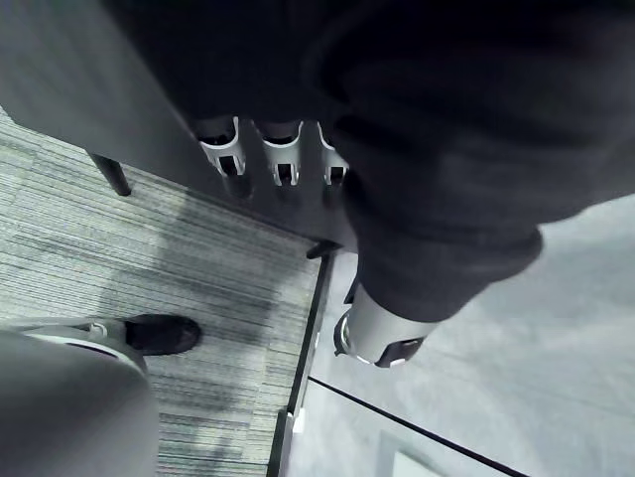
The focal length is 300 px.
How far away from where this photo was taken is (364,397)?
46.9cm

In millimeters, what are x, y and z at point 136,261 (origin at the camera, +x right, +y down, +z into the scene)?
(-352, 25, 561)

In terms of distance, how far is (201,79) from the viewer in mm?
88

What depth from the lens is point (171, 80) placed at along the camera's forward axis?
8.7 cm

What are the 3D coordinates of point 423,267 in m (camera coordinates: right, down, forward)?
(0.025, 0.005, 0.077)

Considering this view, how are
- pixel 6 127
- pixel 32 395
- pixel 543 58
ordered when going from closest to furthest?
pixel 543 58
pixel 32 395
pixel 6 127

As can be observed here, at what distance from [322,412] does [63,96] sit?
59.6cm

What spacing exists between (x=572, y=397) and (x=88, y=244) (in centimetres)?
69.3

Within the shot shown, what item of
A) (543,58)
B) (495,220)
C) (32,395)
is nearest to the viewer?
(543,58)

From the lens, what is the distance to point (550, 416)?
242mm

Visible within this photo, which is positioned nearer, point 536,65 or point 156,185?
point 536,65

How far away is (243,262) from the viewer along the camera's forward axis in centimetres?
64.1

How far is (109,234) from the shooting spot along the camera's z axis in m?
0.55

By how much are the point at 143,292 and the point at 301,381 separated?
36.4 centimetres

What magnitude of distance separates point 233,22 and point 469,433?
1.199ft

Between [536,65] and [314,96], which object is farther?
[314,96]

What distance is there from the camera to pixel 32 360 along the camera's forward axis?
4.14 inches

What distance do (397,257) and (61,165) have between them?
0.68 metres

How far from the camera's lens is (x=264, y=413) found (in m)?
0.62

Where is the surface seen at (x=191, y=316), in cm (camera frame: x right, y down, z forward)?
(-26.2, 13.3, 58.9)

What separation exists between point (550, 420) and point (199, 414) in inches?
22.40

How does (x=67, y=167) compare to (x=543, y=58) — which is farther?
(x=67, y=167)

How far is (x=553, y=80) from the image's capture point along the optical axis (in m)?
0.04
